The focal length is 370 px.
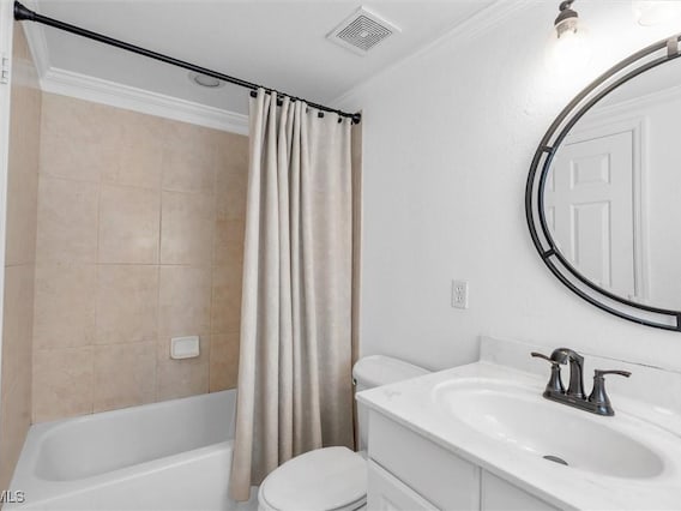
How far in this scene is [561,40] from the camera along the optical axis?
110 cm

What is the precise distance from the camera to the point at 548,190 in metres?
1.26

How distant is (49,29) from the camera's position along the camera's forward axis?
5.01 feet

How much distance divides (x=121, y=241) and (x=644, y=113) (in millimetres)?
2348

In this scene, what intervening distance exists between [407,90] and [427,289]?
958 millimetres

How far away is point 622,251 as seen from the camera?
1.10m

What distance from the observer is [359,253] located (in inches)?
80.6

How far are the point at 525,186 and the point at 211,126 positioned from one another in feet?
6.27

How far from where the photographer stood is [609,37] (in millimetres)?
1142

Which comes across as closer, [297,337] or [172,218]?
[297,337]

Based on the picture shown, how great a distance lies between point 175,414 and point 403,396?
1728mm

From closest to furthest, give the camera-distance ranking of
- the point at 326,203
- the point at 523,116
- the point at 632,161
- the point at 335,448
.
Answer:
1. the point at 632,161
2. the point at 523,116
3. the point at 335,448
4. the point at 326,203

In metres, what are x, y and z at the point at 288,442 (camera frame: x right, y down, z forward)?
(-0.25, 0.87, 1.72)

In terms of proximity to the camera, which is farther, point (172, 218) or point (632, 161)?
point (172, 218)

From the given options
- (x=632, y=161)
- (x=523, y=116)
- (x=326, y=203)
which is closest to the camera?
(x=632, y=161)

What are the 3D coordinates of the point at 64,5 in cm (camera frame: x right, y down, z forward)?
(-106, -96, 138)

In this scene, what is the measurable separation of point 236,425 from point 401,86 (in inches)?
69.5

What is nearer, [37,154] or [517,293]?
[517,293]

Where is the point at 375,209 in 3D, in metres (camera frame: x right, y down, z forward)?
(0.18, -0.24, 1.96)

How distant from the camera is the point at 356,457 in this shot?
59.8 inches

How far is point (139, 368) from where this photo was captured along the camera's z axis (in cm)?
213

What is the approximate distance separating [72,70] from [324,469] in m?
2.26

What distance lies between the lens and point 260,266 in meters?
1.74
